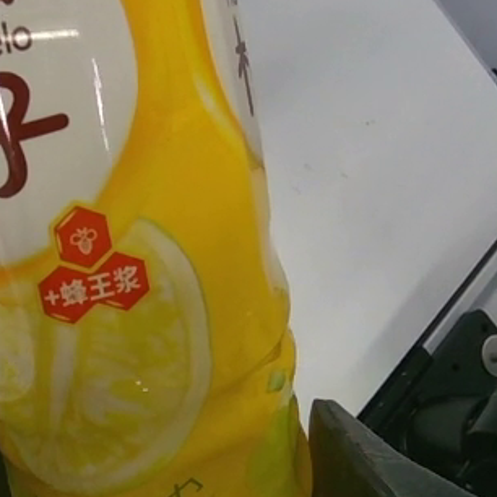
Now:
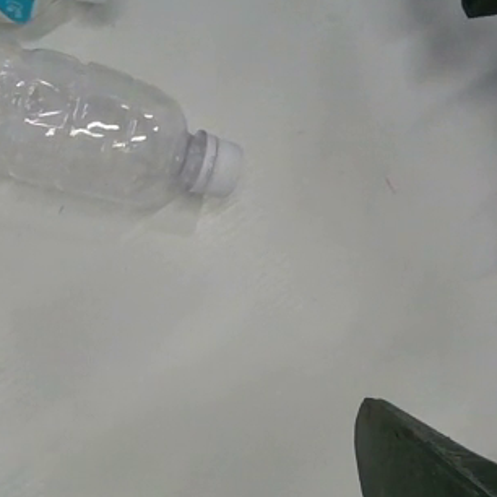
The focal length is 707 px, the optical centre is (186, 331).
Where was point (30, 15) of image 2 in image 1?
out of view
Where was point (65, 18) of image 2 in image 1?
out of view
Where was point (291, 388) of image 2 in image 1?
hidden
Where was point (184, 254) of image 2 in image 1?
out of view
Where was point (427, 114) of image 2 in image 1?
hidden
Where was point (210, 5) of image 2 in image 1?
out of view
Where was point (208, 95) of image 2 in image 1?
out of view
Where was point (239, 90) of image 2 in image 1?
out of view
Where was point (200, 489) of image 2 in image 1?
out of view
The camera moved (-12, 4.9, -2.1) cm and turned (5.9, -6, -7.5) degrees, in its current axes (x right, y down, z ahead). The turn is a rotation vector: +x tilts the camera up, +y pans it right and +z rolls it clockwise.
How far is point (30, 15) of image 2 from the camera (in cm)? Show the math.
Same point in image 1: out of view, so can't triangulate
Depth by eye ≈ 36.3 cm
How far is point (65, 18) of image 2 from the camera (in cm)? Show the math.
Same point in image 1: out of view, so can't triangulate
Depth by eye ≈ 39.5 cm
